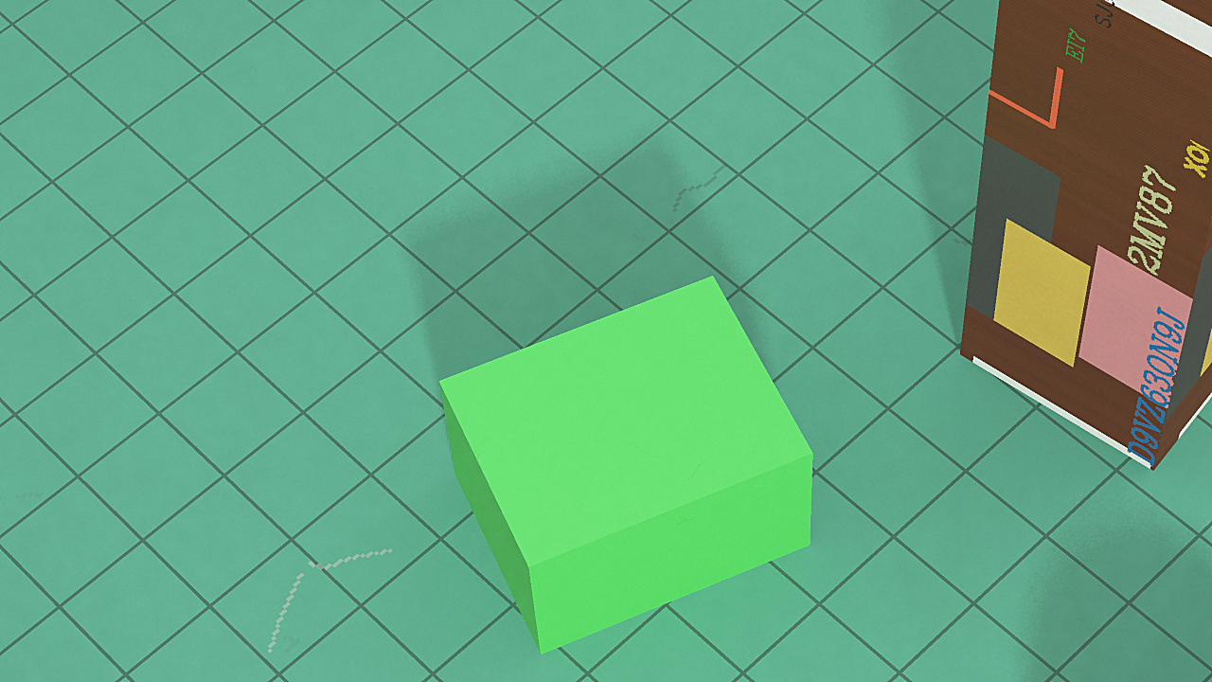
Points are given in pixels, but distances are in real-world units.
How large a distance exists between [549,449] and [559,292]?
53mm

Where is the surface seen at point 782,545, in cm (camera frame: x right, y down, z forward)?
(2.6, 3.0, 41.9)

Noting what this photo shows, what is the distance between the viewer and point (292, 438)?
17.22 inches

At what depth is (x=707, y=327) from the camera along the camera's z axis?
16.28 inches

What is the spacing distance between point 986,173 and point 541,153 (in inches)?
3.66

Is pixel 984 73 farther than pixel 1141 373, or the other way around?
pixel 984 73

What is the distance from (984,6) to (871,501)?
100 mm

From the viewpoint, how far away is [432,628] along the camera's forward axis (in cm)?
41.8

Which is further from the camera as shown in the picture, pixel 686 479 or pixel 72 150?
pixel 72 150

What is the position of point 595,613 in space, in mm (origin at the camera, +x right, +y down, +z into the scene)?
(-2, 40, 412)

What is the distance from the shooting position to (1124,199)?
38.2 centimetres

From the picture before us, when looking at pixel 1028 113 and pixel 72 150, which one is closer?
pixel 1028 113

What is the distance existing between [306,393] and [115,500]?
0.034 metres

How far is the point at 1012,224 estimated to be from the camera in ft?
1.326

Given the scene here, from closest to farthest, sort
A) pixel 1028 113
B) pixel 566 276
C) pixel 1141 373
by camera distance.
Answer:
pixel 1028 113
pixel 1141 373
pixel 566 276

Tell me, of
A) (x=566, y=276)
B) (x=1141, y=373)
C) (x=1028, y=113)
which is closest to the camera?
(x=1028, y=113)

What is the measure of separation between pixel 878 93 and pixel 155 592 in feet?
0.479

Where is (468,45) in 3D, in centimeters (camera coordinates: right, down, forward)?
(-2.3, -5.0, 48.0)

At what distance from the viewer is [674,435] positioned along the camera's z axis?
403mm

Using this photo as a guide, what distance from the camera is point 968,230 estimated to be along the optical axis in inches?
17.86

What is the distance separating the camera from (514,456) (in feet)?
1.321

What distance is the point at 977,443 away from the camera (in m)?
0.431

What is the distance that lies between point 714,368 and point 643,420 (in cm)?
1.3
